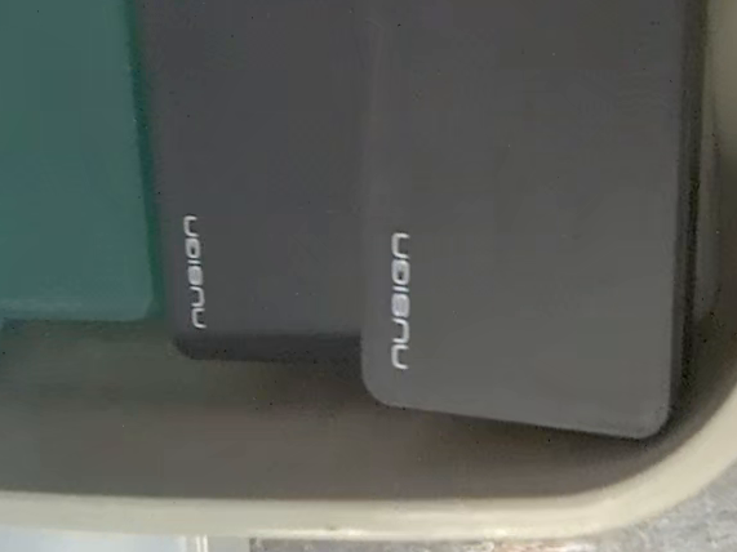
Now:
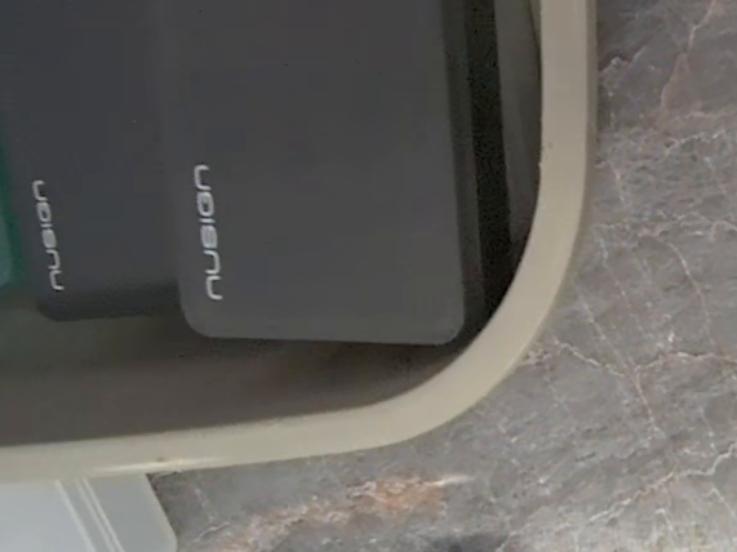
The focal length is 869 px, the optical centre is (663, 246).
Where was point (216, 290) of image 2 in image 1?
[401, 360]
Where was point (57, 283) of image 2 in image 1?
[198, 320]
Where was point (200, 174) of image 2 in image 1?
[399, 242]
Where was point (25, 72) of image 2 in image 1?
[191, 107]
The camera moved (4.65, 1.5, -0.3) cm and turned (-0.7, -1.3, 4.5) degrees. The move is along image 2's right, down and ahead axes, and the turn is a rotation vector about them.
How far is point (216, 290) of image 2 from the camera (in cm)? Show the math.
Match in image 1: (401, 360)
Lens distortion: small
Without the rotation = (401, 360) rotated by (0.7, 1.3, -4.5) degrees = (432, 368)
Shift in x = 432 - 216 = 216 px
Pixels from centre = 432 - 663 = -231 px
Depth = (focal length · move right - pixels from centre · move ahead) / shift = (869 · 4.65 - (-231) · (-0.3)) / 216 = (4040.85 - 69.3) / 216 = 3971.55 / 216 = 18.4 cm
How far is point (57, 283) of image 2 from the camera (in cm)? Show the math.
Match in image 1: (198, 320)
Lens distortion: small
Without the rotation = (198, 320) rotated by (0.7, 1.3, -4.5) degrees = (230, 344)
Shift in x = 230 - 57 = 173 px
Pixels from centre = 230 - 663 = -433 px
Depth = (focal length · move right - pixels from centre · move ahead) / shift = (869 · 4.65 - (-433) · (-0.3)) / 173 = (4040.85 - 129.9) / 173 = 3910.95 / 173 = 22.6 cm
